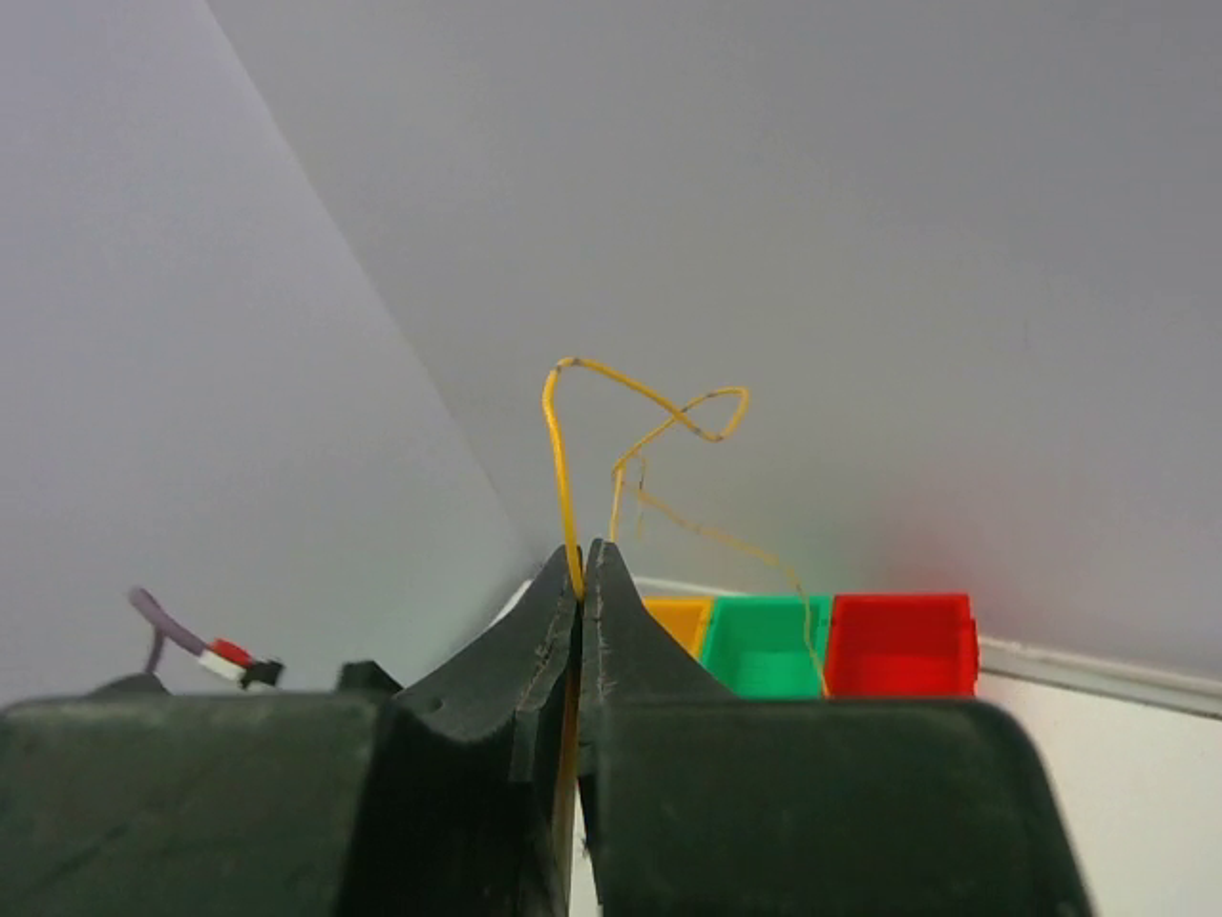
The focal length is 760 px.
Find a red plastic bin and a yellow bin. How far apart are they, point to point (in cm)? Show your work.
Red plastic bin: pixel (892, 644), depth ≈ 72.0 cm
Yellow bin: pixel (684, 619), depth ≈ 80.4 cm
Difference in the image plane ≈ 19.2 cm
Depth difference = 80.4 − 72.0 = 8.4 cm
Total distance = √(difference in the image plane² + depth difference²) = √(19.2² + 8.4²) = 21.0 cm
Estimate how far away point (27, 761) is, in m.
0.032
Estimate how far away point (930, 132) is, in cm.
46.4
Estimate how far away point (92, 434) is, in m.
0.628
